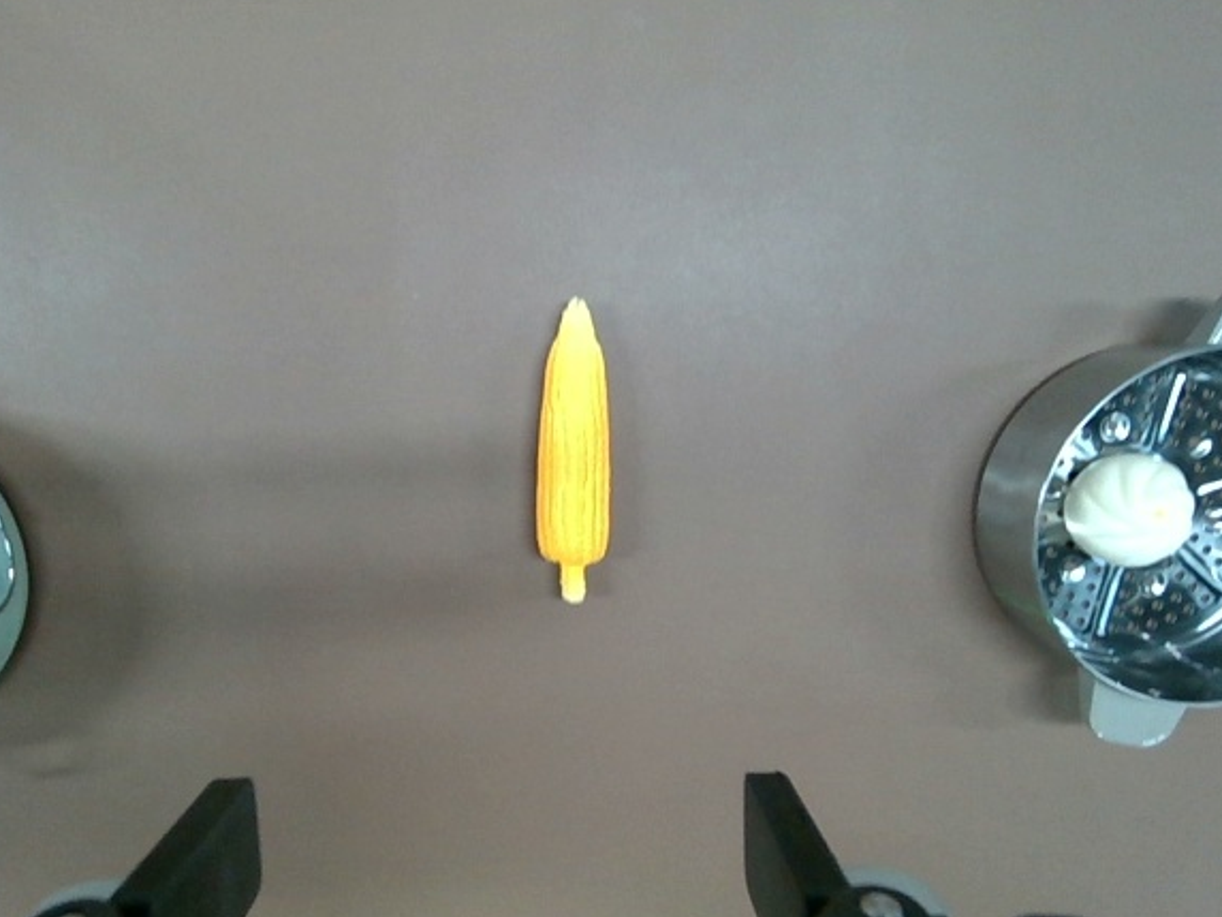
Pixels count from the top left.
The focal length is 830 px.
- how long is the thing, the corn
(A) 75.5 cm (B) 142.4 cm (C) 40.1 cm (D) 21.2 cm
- D
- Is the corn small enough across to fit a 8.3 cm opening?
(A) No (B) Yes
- B
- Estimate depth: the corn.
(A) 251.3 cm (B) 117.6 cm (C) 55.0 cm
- C
